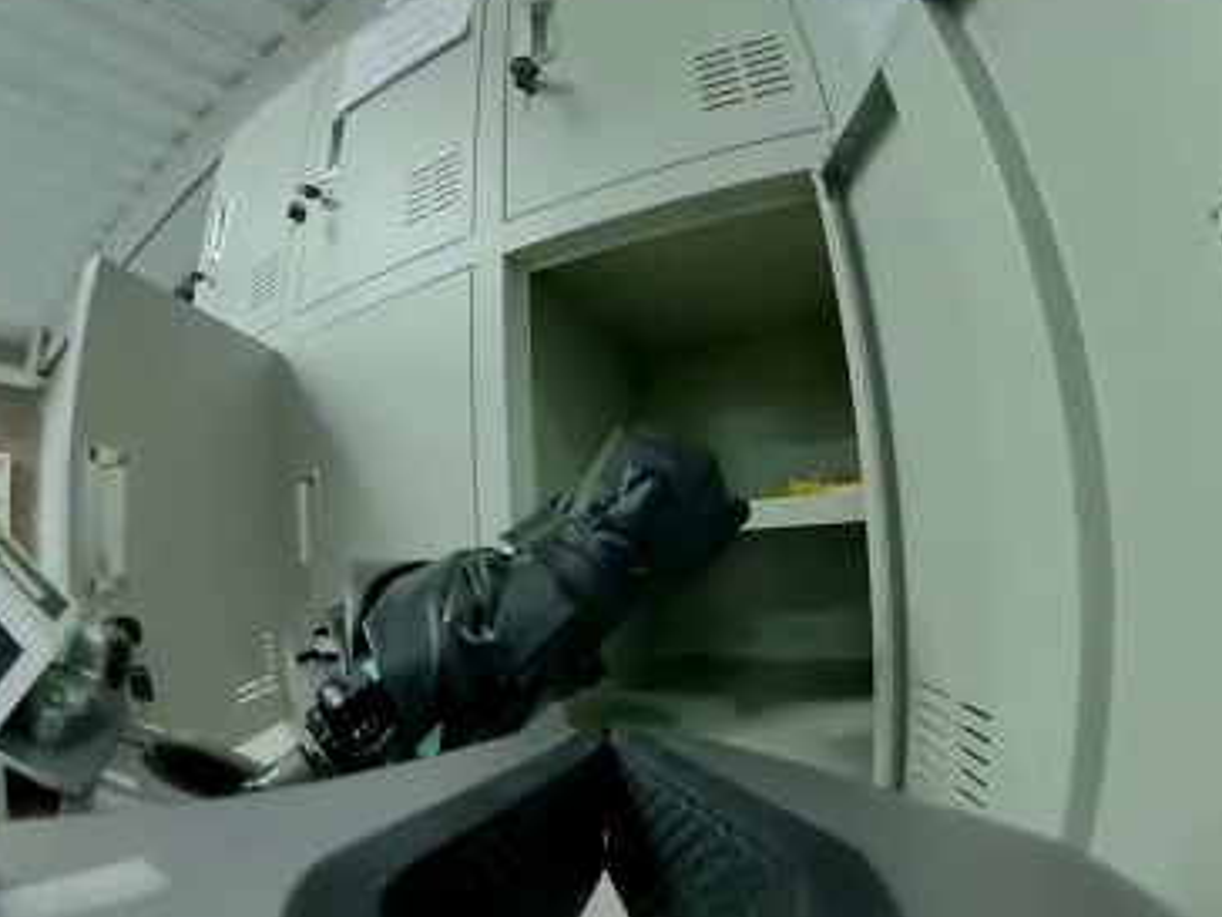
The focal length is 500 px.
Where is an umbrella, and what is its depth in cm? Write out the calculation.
Location: (518, 592)
Opposite edges: (455, 552), (546, 708)
Size in pixels = sqrt((546 - 455)^2 + (708 - 552)^2) = 181 px
Actual size ≈ 7.2 cm
Depth = focal length * actual size / size in pixels = 500 * 7.2 / 181 = 19.9 cm
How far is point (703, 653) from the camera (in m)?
0.695
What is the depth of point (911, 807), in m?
0.065
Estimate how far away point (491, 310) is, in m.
0.382
